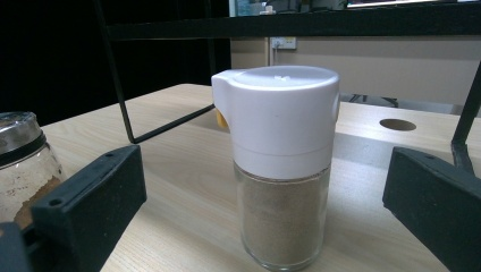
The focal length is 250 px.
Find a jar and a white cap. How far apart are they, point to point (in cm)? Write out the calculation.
Jar: at (32, 175), depth ~ 16.3 cm
White cap: at (276, 101), depth ~ 11.4 cm
Gap across the image ~ 16.0 cm
Depth gap = 16.3 - 11.4 = 4.9 cm
Straight-line distance = sqrt(gap across the image**2 + depth gap**2) = sqrt(16.0**2 + 4.9**2) = 16.7 cm
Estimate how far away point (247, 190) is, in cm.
14.7
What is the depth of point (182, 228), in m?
0.21
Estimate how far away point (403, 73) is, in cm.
138.2
